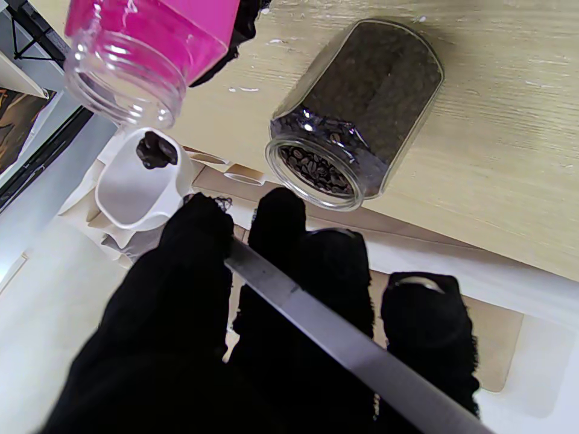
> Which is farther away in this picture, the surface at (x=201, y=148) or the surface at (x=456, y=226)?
the surface at (x=201, y=148)
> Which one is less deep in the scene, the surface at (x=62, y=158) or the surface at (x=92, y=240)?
the surface at (x=92, y=240)
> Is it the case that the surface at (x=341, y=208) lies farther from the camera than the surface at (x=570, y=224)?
no
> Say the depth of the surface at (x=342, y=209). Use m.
0.304 metres
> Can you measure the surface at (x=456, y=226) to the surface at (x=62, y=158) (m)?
2.688 metres
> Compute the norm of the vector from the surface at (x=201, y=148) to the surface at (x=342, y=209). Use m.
0.593 metres
